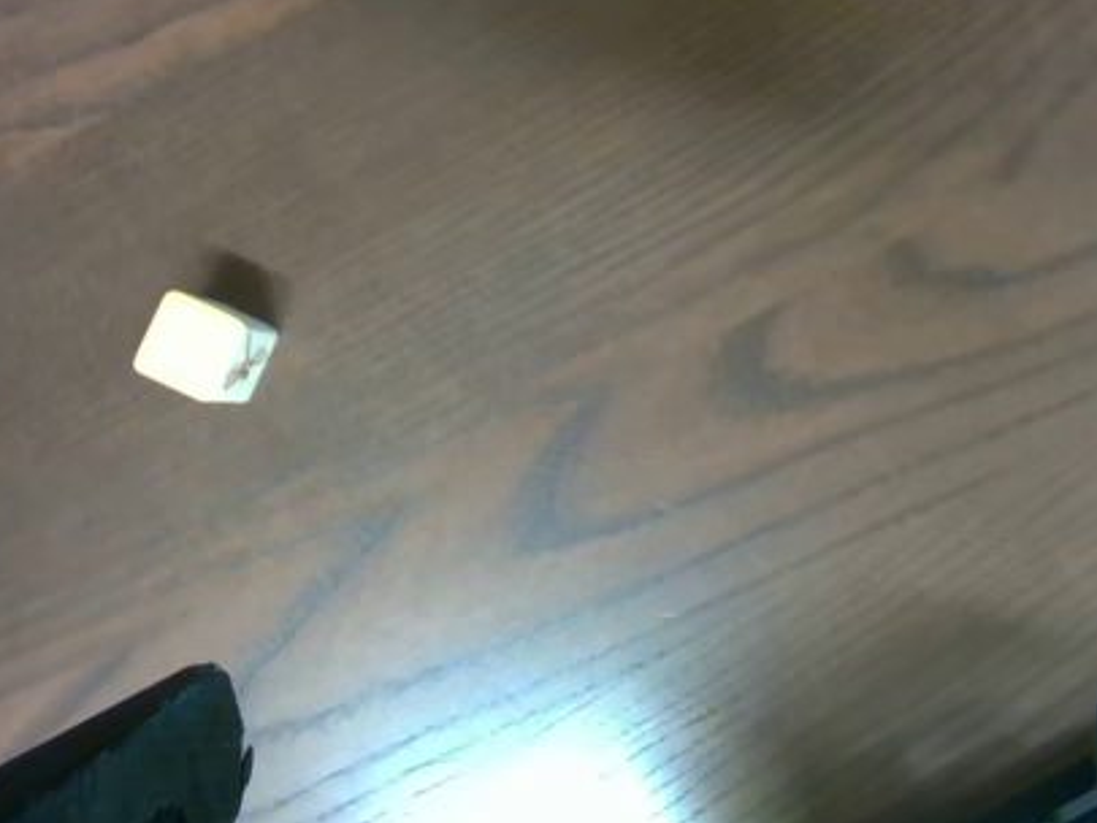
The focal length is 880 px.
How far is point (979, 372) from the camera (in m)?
0.333
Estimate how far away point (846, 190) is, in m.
0.332
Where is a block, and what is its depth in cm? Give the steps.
Pixel: (204, 356)
Endpoints: (185, 395), (225, 306)
Span in pixels = √((225 − 185)² + (395 − 306)²) = 98 px
Real span ≈ 3.3 cm
Distance from the camera = focal length × real span ÷ span in pixels = 880 × 3.3 ÷ 98 = 29.6 cm
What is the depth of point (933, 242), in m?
0.333
